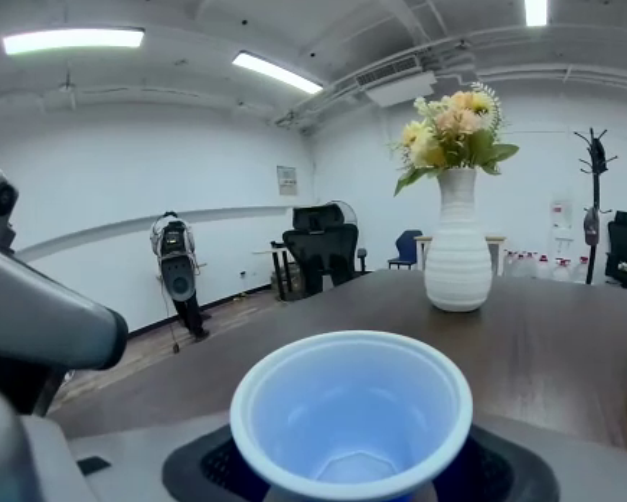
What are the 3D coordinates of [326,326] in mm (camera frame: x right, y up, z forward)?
(16, -104, 289)

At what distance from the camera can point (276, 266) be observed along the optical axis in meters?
3.003

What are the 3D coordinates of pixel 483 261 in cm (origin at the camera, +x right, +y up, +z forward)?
(22.1, -0.5, 23.5)

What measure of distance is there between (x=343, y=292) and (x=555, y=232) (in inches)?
118.06

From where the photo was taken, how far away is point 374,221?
143.71 inches

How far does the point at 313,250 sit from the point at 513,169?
9.081 ft

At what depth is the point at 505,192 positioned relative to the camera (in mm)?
2173

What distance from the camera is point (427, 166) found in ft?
0.927

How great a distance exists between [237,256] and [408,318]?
11.718 feet

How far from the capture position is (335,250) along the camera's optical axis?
1491mm

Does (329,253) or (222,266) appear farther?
(222,266)

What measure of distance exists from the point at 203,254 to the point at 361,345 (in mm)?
3522

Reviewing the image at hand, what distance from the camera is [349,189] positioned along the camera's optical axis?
3.955 metres

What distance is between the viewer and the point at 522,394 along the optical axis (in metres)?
0.091

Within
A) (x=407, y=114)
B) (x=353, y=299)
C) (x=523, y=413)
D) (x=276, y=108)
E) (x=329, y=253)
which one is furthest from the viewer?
(x=276, y=108)

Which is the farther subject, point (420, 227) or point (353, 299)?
point (420, 227)

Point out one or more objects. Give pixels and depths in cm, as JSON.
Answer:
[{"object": "cup", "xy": [350, 424], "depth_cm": 8.7}]

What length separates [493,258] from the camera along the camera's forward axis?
7.714 feet
